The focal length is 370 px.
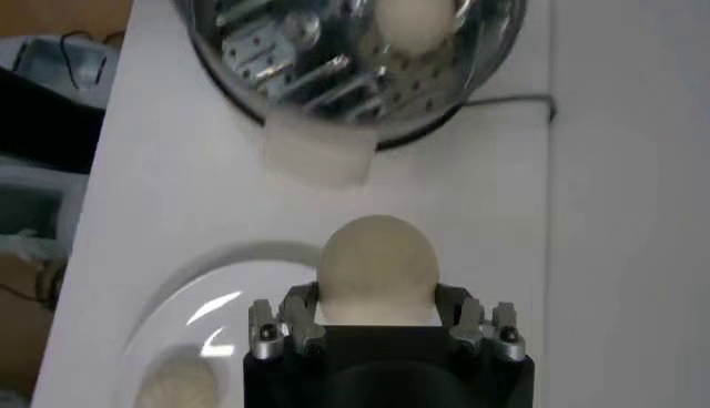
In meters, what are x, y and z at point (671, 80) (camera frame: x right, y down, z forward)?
(0.505, -0.207, 0.589)

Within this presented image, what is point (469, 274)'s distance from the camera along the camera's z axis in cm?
48.6

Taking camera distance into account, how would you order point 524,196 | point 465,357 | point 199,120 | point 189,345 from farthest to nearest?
point 524,196, point 199,120, point 189,345, point 465,357

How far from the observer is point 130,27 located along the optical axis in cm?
47.4

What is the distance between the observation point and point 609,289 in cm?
51.1

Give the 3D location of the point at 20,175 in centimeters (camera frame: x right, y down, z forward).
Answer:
(-81.0, -7.8, 87.3)

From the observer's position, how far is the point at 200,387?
410mm

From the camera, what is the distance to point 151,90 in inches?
18.24

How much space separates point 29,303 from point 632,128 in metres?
1.49

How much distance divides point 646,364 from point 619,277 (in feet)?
0.39

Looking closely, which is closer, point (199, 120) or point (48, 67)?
point (199, 120)

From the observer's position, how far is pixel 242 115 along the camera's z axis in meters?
0.48

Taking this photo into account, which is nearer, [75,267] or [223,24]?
[223,24]

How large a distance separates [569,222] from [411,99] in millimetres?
326

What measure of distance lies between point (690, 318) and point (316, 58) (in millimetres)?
620

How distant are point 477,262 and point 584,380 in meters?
0.21

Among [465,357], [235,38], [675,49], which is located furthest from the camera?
[675,49]

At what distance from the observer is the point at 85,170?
0.90 metres

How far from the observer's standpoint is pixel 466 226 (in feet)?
1.63

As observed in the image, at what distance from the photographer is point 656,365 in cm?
50.2

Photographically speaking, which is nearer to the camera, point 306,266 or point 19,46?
point 306,266

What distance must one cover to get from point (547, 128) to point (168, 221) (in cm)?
53.5

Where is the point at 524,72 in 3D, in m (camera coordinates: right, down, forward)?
(0.248, -0.204, 0.550)
